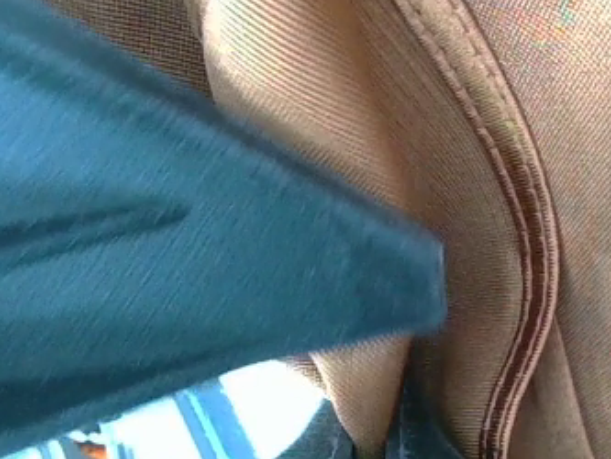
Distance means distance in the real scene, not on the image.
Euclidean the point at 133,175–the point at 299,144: 0.02 m.
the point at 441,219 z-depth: 0.11 m.
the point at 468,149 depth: 0.10 m.
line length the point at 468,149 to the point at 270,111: 0.03 m.
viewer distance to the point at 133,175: 0.08 m.
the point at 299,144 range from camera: 0.10 m.
